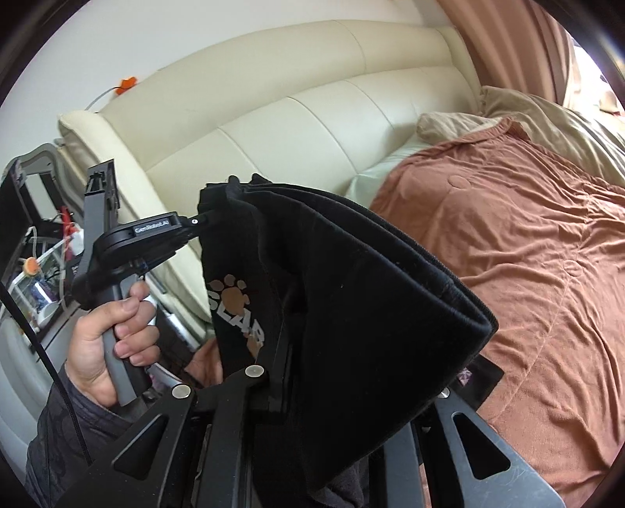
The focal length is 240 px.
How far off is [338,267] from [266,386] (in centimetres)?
4.6

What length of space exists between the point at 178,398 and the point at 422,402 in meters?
0.069

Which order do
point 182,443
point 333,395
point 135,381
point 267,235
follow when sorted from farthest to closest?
point 135,381, point 267,235, point 333,395, point 182,443

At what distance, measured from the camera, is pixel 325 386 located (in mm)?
74

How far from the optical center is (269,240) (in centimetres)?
11.5

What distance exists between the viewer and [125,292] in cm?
19.2

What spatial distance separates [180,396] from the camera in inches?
2.36

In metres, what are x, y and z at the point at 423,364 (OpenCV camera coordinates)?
(0.025, 0.025, 0.049)

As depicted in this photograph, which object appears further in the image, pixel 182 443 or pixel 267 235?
pixel 267 235

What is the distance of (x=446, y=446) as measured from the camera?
0.135 ft

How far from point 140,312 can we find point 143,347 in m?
0.033

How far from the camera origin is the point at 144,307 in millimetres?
199

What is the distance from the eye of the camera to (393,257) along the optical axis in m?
0.065

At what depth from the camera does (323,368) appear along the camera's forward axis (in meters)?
0.076

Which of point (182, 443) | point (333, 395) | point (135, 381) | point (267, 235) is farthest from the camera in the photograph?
point (135, 381)

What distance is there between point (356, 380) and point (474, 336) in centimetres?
3.6

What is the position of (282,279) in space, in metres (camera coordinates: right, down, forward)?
(-0.014, 0.012, 0.113)

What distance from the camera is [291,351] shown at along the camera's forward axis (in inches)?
3.62

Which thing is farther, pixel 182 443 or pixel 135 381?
pixel 135 381

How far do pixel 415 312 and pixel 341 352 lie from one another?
28 millimetres

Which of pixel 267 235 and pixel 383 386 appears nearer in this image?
pixel 383 386

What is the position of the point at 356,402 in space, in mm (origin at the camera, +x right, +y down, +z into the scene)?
(13, 43, 62)
